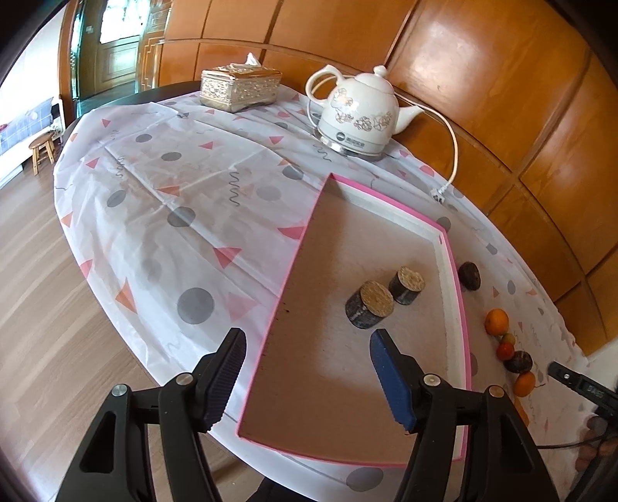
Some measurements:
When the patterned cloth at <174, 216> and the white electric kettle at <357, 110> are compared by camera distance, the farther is the white electric kettle.
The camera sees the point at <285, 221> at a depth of 9.9 inches.
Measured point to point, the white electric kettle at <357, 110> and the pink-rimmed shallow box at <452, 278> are 12.4 inches apart.
